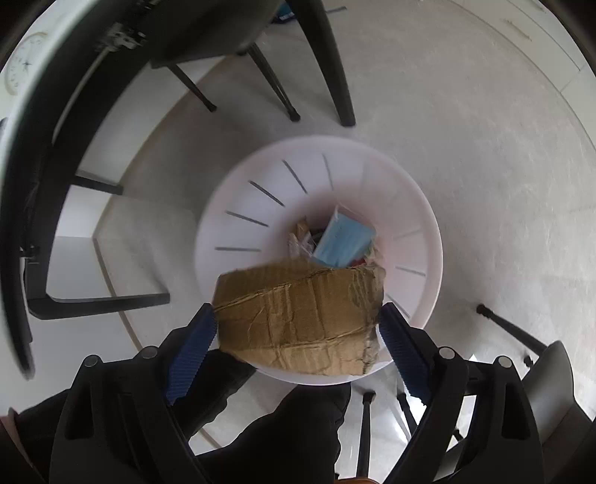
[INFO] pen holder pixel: Not visible.
